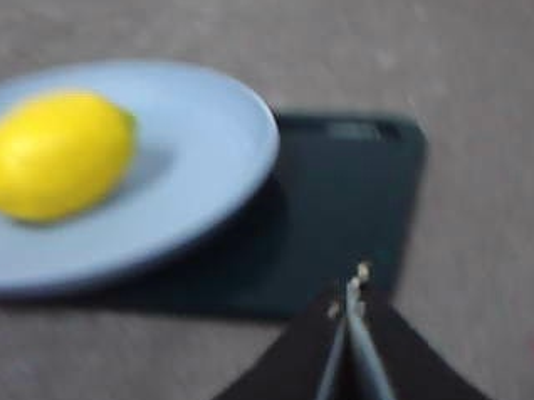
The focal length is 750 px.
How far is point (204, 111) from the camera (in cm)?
43.4
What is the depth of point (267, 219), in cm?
37.3
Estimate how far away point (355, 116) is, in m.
0.442
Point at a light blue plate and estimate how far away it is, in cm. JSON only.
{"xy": [205, 130], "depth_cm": 42.5}
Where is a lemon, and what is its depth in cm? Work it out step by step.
Position in the image: (52, 157)
Opposite edges: (35, 97), (73, 212)
Size in pixels = √((73 − 35)² + (212 − 97)²) = 121 px
Physical size ≈ 5.8 cm
Distance = focal length × physical size / size in pixels = 750 × 5.8 / 121 = 36.0 cm
